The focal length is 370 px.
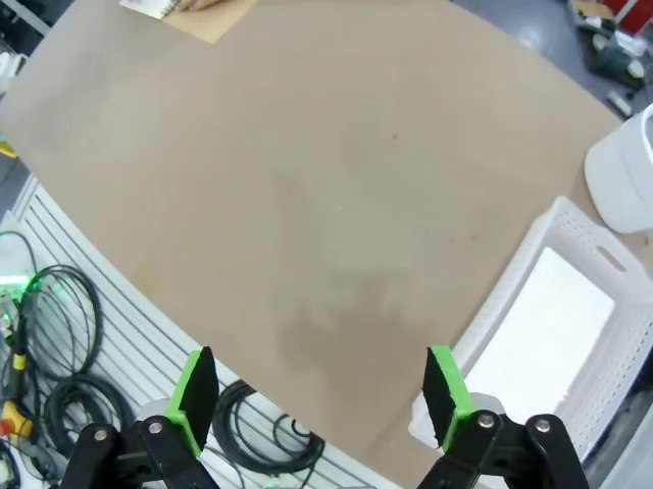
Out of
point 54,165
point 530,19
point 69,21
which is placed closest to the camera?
point 54,165

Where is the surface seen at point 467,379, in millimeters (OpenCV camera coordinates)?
(162, 147, 393)

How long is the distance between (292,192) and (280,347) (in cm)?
18.3

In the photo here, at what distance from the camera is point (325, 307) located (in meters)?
0.418

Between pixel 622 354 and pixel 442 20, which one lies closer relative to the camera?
pixel 622 354

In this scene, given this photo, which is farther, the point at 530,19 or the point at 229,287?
the point at 530,19

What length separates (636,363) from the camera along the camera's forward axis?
0.326 meters

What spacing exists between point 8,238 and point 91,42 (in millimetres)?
469

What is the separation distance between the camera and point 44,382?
1.889ft

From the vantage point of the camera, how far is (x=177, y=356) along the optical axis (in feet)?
1.859

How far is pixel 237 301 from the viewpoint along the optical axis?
42.8 centimetres

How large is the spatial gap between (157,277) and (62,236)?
0.371 metres

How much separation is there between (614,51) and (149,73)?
1.815 m

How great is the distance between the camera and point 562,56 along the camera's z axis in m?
1.301

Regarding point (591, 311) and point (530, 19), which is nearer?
point (591, 311)

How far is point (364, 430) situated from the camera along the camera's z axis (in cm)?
39.8

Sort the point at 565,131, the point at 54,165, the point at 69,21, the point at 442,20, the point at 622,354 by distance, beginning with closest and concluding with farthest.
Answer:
the point at 622,354 → the point at 565,131 → the point at 442,20 → the point at 54,165 → the point at 69,21

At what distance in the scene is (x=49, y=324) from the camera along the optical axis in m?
0.602

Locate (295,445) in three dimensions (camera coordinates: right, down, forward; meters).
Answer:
(-0.052, 0.309, 0.539)

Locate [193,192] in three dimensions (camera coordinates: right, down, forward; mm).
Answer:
(-171, -77, 448)

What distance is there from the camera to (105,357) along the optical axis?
58.7 centimetres

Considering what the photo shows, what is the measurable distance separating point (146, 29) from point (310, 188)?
1.368 ft

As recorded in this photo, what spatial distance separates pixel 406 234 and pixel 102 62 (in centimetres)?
56.9
